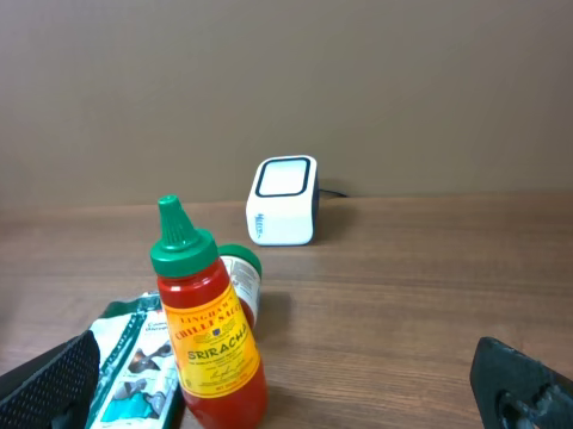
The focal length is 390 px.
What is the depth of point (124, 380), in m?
0.32
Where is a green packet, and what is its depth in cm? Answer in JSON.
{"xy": [139, 395], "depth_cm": 30.6}
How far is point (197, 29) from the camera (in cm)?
57.1
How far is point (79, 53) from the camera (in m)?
0.64
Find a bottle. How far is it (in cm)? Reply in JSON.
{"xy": [221, 371], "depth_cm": 24.0}
